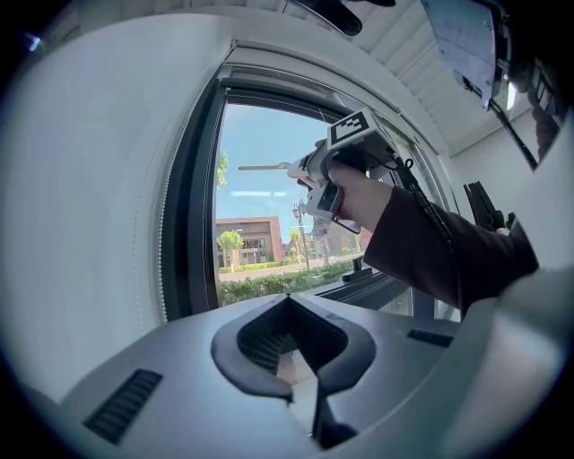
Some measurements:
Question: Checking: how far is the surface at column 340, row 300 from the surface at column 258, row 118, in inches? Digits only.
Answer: 29.2

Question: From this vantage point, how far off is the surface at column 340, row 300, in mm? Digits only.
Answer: 290

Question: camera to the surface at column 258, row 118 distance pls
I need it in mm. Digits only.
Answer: 498

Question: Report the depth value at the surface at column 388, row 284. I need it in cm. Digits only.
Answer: 35.5

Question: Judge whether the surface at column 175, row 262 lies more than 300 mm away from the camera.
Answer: no

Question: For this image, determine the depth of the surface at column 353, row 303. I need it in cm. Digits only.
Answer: 29.8

